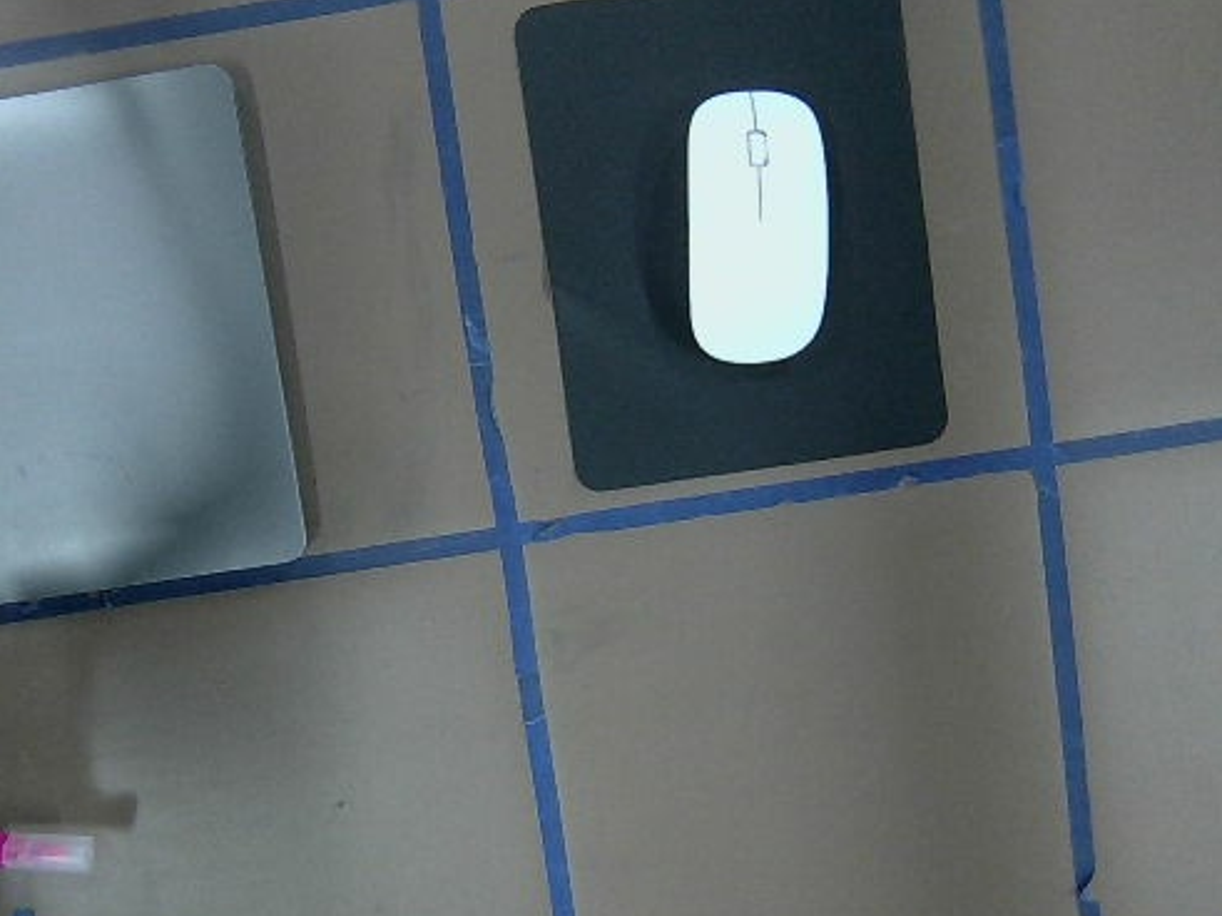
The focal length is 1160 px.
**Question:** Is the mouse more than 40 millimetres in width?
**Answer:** yes

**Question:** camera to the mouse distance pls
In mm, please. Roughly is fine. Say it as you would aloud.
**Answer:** four hundred seventy-one millimetres

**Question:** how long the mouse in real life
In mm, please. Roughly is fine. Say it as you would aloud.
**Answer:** one hundred nine millimetres

